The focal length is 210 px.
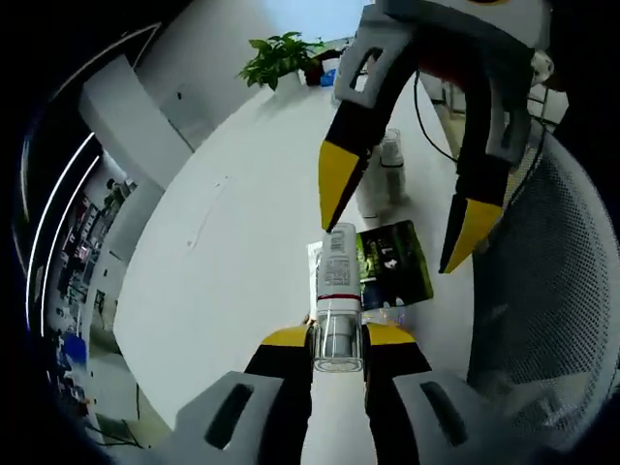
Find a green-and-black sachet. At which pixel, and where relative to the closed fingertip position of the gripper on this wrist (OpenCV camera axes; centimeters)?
[391, 263], offset (8.3, -1.7, 13.2)

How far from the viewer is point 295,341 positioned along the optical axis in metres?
0.086

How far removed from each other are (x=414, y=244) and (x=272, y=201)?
283 millimetres

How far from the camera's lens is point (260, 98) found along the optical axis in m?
1.042

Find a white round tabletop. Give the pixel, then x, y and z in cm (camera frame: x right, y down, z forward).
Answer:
(242, 194), at (-21.2, -10.7, 45.9)

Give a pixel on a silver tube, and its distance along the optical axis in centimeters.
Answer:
[336,291], 12.7 centimeters

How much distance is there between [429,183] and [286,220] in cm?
25.8

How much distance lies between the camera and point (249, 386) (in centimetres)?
5.1

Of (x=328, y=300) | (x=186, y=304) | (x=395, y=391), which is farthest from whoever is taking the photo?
(x=186, y=304)

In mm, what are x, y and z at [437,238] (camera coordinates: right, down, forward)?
(149, 1, 256)

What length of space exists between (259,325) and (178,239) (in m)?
0.409

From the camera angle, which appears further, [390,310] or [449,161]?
[449,161]

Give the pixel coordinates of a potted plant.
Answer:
(281,58)

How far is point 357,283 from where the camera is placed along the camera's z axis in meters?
0.137

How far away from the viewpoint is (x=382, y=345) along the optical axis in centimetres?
7.9

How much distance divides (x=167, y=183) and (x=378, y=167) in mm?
2769

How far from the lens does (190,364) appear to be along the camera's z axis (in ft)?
0.871

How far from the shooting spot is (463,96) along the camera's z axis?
4.183 ft

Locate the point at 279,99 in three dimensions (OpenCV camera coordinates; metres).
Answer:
(-0.257, -0.710, 0.850)

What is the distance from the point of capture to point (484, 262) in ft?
0.735

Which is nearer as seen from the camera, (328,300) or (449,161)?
(328,300)
